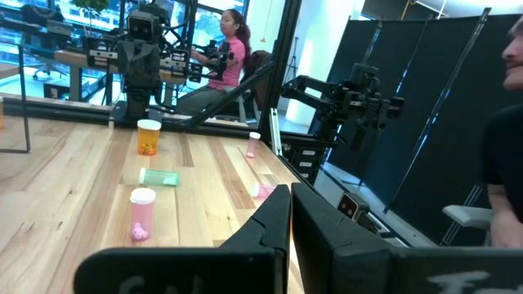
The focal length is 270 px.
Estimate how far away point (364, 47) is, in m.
3.02
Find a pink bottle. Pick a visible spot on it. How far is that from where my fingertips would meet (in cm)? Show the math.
Where the fingertips would meet: at (288, 195), depth: about 11.0 cm
Pink bottle: at (142, 195), depth: about 31.4 cm
Forward = object depth - fingertip depth = 31.4 - 11.0 = 20.4 cm
Right of the fingertips: about -15.5 cm
Down from the fingertips: about 3.6 cm
Total distance = sqrt(forward^2 + right^2 + down^2) = sqrt(20.4^2 + (-15.5)^2 + 3.6^2) = 25.9 cm
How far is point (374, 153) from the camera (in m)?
2.79
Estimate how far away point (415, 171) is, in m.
2.34
